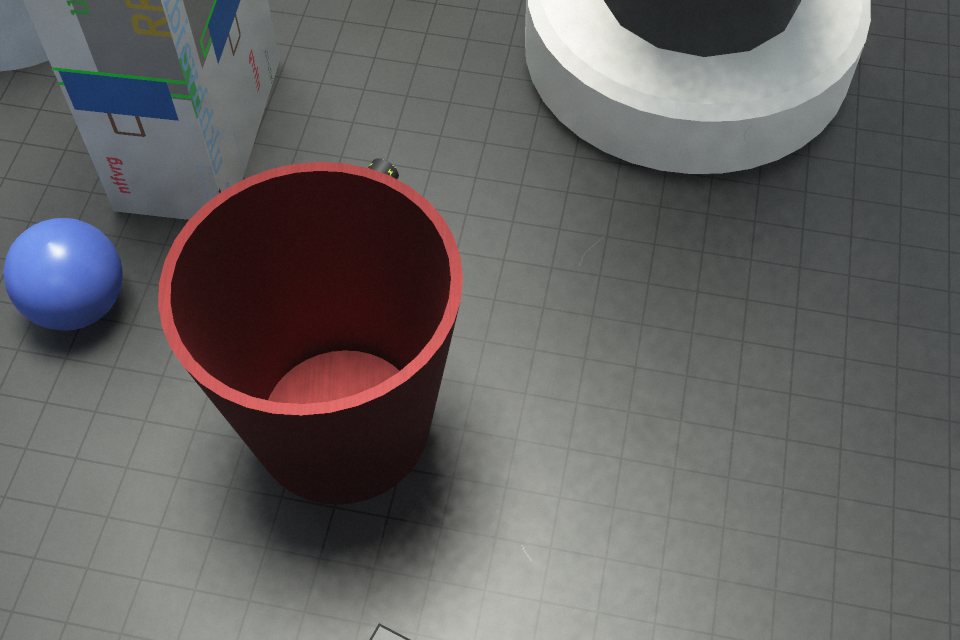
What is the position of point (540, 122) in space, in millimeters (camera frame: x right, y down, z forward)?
(22, -71, 435)

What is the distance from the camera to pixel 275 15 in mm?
463

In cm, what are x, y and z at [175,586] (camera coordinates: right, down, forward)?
(-8.6, 7.6, 34.4)

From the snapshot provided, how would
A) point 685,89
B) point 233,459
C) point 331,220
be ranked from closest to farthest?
1. point 331,220
2. point 233,459
3. point 685,89

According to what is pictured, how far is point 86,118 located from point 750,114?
0.21 meters

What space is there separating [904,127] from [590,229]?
123 mm

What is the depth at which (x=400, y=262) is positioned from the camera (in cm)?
33.9

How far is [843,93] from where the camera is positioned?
0.42m

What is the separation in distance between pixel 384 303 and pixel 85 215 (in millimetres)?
124

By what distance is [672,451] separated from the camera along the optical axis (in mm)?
365

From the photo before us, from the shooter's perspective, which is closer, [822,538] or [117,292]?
[822,538]

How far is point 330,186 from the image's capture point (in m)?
0.33

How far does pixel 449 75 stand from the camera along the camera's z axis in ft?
1.47

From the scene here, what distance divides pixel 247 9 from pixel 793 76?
18.2 cm

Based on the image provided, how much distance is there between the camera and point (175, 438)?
1.209 feet

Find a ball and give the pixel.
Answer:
[63,274]

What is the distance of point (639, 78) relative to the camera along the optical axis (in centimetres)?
39.8

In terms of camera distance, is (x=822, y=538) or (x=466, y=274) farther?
(x=466, y=274)
